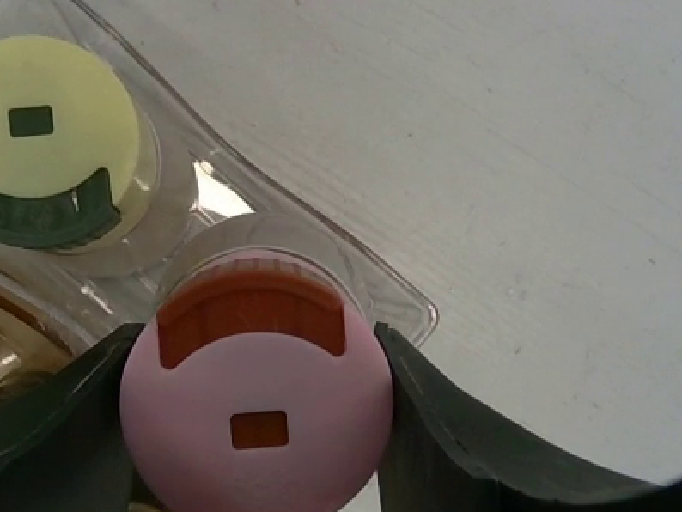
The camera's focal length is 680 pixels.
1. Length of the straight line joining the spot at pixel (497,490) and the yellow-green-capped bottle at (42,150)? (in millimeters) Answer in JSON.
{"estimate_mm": 119}
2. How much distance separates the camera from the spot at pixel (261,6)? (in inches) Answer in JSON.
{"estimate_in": 10.2}
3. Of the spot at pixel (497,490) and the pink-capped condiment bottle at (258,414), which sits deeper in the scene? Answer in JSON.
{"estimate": "pink-capped condiment bottle at (258,414)"}
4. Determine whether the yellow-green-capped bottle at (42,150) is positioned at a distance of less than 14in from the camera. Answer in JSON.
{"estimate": true}
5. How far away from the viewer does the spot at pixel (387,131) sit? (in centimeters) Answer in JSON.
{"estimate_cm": 26.9}
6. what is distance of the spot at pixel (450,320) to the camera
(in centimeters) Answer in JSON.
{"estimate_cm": 27.4}
